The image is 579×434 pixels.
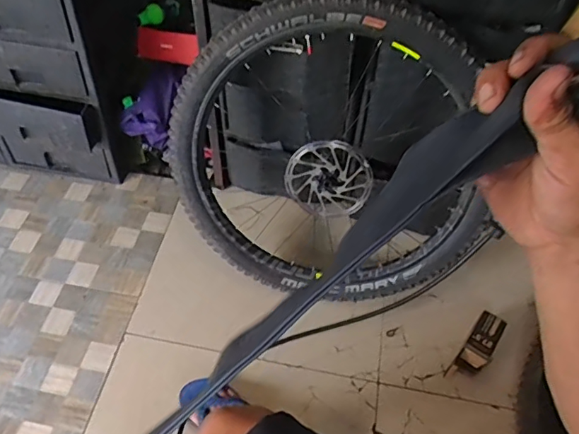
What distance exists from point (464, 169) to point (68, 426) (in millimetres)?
1044

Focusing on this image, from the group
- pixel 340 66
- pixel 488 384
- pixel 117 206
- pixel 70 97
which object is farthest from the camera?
pixel 117 206

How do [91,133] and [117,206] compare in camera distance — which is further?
[117,206]

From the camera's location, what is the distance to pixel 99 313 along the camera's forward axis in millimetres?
1198

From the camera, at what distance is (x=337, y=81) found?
40.79 inches

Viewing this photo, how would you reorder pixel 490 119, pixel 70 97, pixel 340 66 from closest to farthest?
pixel 490 119
pixel 340 66
pixel 70 97

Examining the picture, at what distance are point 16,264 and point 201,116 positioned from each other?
65.7cm

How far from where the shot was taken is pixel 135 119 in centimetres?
129.5

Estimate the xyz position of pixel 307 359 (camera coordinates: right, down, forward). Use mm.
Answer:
(40, 324, 1145)

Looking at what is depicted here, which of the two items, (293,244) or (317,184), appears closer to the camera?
(317,184)

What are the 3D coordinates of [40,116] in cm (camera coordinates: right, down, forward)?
(-62.6, -25.2, 124.4)

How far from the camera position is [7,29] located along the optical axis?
3.703 ft

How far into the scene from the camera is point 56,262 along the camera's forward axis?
127.0 cm

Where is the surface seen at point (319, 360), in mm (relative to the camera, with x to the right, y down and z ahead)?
(69, 326, 1148)

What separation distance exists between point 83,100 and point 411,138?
2.624 feet

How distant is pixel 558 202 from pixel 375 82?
84.7cm

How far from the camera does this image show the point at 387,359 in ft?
3.778

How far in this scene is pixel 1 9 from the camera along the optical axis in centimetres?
109.6

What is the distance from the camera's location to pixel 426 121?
1.069m

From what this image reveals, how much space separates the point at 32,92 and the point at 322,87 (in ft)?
2.461

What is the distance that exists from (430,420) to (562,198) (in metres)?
0.900

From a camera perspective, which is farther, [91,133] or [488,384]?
[91,133]

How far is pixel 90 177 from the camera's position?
1449 millimetres
